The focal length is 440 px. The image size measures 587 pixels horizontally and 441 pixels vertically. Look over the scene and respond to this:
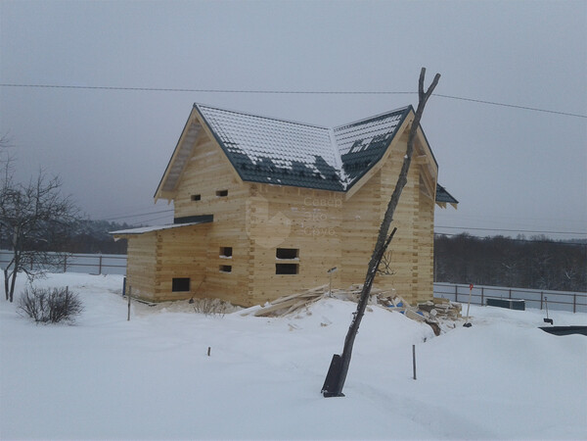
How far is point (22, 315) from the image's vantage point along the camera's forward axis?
1265cm

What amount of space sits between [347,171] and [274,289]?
20.5ft

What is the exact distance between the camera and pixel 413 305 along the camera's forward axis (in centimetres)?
1927

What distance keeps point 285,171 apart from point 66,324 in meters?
9.41

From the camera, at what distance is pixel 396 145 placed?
19781mm

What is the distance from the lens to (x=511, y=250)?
222 feet

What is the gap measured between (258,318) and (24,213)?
32.6 feet

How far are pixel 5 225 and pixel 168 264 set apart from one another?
6036mm

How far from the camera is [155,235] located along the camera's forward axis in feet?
58.0

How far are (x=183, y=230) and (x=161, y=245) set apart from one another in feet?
3.67

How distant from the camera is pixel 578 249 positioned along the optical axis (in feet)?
208

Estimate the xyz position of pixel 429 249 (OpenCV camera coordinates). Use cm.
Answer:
(704, 149, 2264)

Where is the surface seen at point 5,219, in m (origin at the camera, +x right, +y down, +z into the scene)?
(-10.55, -0.05, 16.08)

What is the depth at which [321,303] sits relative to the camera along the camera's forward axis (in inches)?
572

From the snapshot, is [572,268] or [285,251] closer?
[285,251]

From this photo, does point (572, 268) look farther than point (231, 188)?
Yes

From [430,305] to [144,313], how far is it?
12194 mm

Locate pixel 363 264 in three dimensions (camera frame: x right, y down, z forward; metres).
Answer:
(2.94, 1.83, 18.47)

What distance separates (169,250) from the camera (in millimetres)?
17812

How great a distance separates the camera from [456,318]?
18.5 m

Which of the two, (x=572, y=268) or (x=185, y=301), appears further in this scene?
(x=572, y=268)

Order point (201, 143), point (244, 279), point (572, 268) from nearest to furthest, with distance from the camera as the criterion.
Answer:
point (244, 279) < point (201, 143) < point (572, 268)

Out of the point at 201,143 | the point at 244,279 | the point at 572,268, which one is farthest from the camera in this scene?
the point at 572,268
